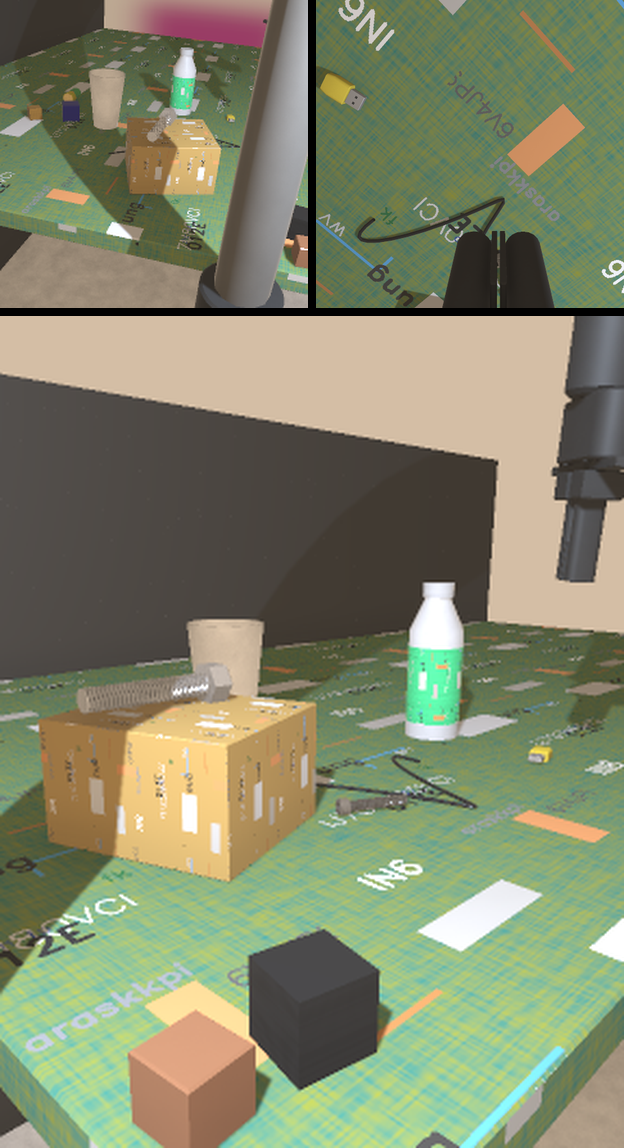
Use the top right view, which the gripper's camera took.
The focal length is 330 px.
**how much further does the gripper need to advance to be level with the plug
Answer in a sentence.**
For the fingertips to be even with the plug, the arm must advance 0.158 m.

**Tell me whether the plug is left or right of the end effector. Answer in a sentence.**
Relative to the end effector, the plug falls on the left.

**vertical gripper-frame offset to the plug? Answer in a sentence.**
In the gripper frame, the vertical correction needed to align with the plug is 0.040 m up.

